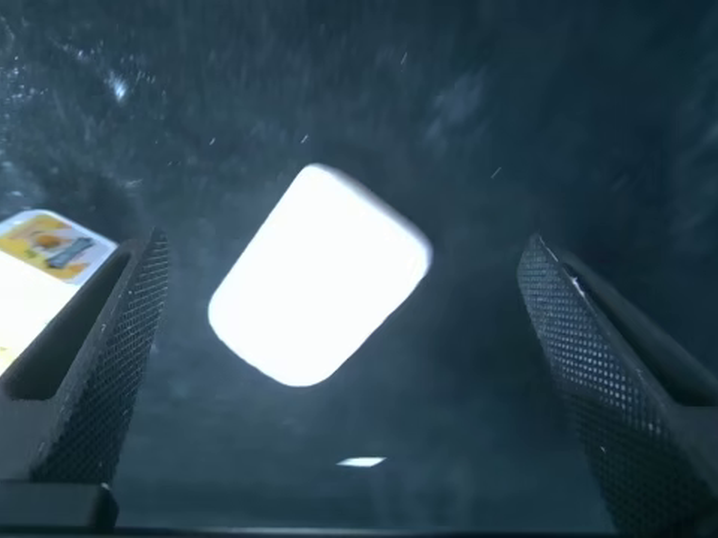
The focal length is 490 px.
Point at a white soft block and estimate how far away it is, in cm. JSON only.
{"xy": [332, 263], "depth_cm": 18.3}
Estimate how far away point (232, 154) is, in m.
0.19
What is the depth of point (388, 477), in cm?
25.6
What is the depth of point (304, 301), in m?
0.19
